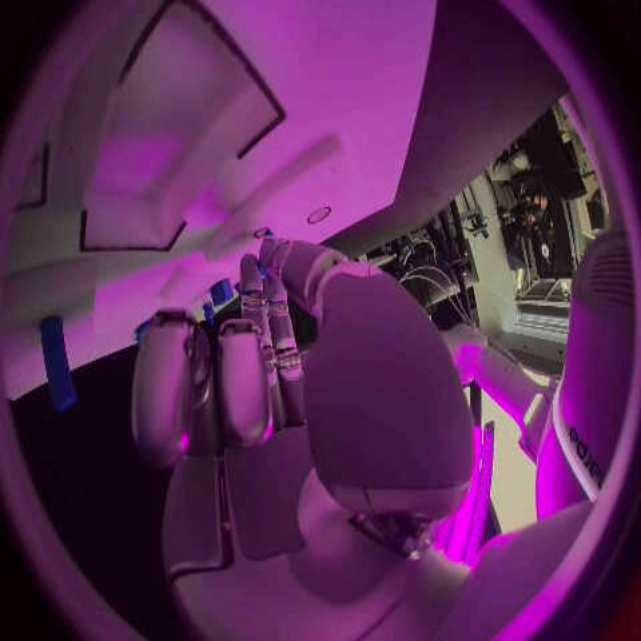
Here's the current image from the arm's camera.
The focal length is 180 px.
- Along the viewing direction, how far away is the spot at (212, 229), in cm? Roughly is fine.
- Depth: 10 cm.
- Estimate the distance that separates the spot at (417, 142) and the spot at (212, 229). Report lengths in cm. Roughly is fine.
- Around 16 cm.
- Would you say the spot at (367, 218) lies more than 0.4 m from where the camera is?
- no
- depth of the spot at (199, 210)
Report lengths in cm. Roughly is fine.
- Around 8 cm.
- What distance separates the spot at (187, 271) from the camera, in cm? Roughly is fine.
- Maybe 12 cm.
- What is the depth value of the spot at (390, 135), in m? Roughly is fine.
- Maybe 0.08 m.
